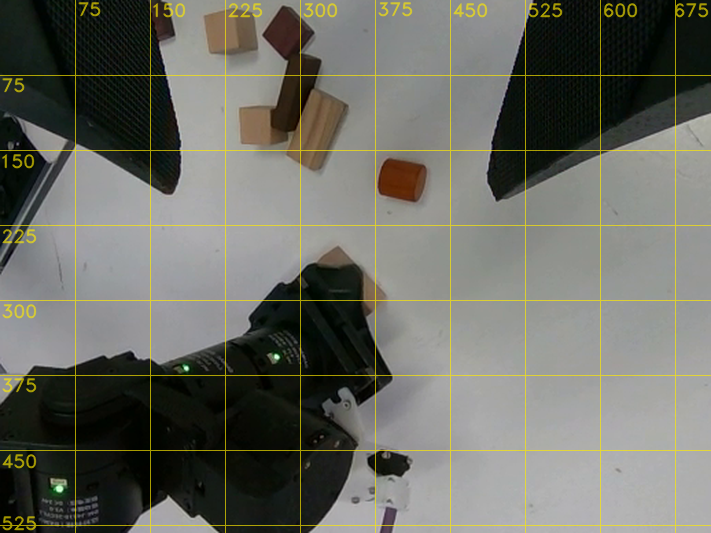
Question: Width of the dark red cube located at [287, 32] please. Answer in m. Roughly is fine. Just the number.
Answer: 0.03

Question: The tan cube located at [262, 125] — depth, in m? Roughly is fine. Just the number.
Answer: 0.44

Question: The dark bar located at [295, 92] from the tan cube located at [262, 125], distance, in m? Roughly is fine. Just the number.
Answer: 0.04

